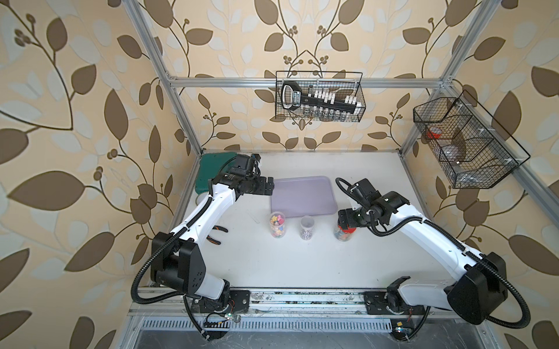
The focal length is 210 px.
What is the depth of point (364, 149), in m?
1.253
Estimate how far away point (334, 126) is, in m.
1.132
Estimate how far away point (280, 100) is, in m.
0.903
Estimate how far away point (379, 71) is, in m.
0.909
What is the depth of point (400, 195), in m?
0.574
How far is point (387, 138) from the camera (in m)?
1.190
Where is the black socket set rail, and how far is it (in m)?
(317, 104), 0.868 m
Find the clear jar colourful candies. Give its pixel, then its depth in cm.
(277, 219), 86.7 cm
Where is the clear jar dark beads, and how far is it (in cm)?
(307, 224), 86.5 cm
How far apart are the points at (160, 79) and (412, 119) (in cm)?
108.0
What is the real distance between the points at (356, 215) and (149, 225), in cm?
78.5
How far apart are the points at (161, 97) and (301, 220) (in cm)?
80.1
